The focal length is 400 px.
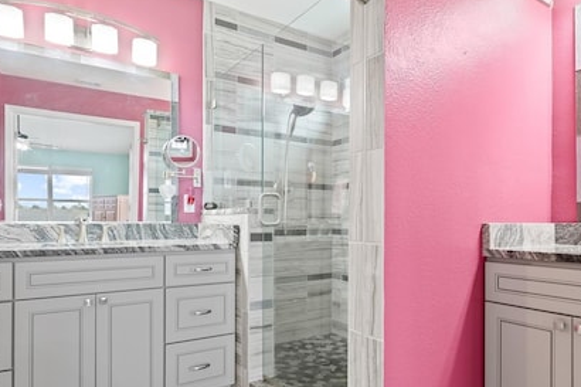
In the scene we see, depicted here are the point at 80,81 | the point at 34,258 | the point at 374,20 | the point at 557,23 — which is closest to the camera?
the point at 374,20

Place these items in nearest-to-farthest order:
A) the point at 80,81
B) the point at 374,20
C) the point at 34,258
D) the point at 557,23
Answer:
the point at 374,20
the point at 34,258
the point at 557,23
the point at 80,81

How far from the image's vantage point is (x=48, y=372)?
1726mm

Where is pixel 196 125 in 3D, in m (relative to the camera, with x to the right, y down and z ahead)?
(-0.68, -0.48, 2.88)

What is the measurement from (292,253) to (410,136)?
1.37 metres

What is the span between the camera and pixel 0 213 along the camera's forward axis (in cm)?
219

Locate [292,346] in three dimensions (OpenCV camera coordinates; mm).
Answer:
(11, 1000, 2529)

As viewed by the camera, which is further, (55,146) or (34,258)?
(55,146)

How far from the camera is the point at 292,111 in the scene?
2.73 meters

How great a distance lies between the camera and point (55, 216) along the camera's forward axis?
231cm

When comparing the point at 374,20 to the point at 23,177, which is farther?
the point at 23,177

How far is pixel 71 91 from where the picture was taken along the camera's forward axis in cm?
249

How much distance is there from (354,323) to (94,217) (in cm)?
179

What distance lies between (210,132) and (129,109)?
1.81ft

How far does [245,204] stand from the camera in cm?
255

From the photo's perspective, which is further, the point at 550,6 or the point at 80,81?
the point at 80,81

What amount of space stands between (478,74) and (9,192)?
2.45 m

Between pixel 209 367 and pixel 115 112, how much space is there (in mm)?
1701

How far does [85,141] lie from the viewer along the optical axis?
97.6 inches

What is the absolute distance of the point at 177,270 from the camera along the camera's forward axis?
2119 mm

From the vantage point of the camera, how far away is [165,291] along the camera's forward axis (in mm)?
2067

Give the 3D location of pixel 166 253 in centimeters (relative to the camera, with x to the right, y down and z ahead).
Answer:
(-66, 32, 209)

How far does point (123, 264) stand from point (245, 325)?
0.77m
